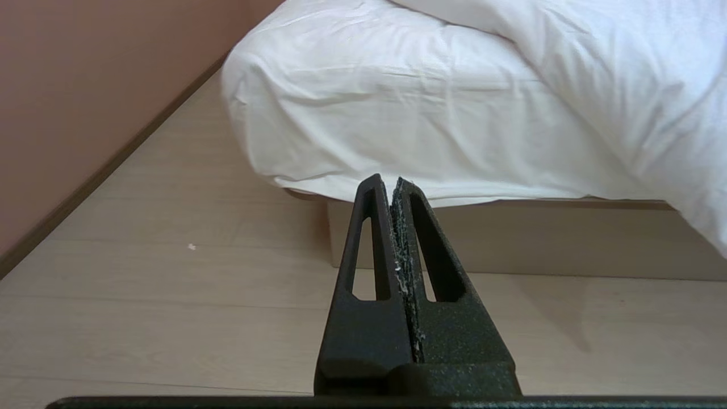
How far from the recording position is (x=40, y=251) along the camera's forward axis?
1.03 metres

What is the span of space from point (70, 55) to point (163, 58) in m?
0.50

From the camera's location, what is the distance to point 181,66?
1757 millimetres

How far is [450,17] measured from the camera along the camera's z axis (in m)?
0.68

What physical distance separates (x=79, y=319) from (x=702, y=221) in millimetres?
1205

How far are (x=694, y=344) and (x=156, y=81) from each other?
77.64 inches

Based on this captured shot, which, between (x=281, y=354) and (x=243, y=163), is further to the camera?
(x=243, y=163)

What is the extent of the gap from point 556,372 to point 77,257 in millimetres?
1229

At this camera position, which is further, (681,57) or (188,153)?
(188,153)

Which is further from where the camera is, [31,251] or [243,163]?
[243,163]

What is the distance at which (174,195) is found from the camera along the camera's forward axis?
1.22m

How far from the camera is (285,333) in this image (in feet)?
2.70

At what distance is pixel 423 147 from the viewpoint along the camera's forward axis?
2.187ft

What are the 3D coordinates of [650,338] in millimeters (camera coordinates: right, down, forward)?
(634, 294, 806)

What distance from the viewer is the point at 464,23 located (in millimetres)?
658

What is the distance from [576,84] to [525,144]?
0.12 metres

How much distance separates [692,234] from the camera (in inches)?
31.99

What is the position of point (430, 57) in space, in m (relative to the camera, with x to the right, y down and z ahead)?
(0.109, -0.242, 0.601)

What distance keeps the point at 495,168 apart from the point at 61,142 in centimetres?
125.9

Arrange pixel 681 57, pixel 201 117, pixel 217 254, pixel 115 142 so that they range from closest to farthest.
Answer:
pixel 681 57, pixel 217 254, pixel 115 142, pixel 201 117

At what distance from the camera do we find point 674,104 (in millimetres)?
483

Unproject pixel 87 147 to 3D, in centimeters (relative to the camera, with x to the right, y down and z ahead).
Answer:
(-92.2, -19.4, 122.5)

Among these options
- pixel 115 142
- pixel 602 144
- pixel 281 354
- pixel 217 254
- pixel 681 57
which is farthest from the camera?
pixel 115 142
